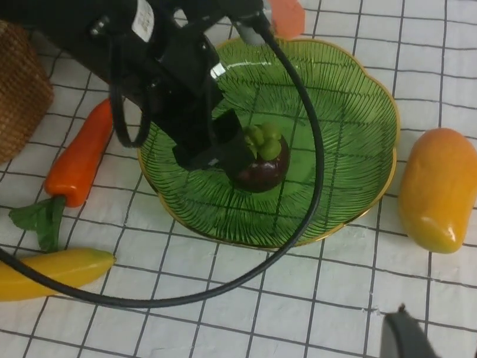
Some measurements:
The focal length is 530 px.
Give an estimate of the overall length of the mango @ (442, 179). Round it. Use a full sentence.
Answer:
The overall length of the mango @ (442, 179) works out to 4 inches.
